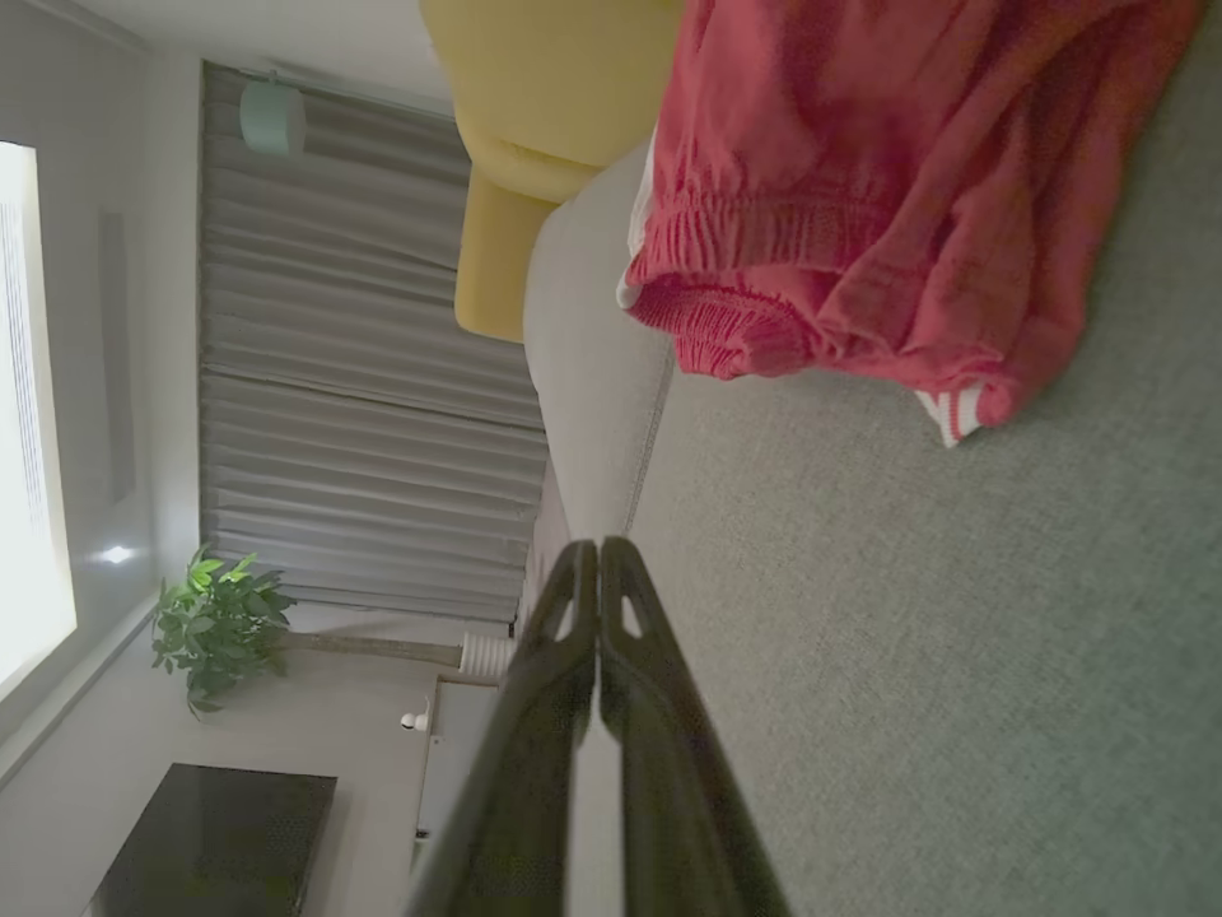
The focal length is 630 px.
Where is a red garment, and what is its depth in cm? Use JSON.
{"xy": [894, 138], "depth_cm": 13.6}
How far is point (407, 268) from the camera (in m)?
3.422
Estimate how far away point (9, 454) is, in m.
2.526
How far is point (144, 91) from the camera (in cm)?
290.3
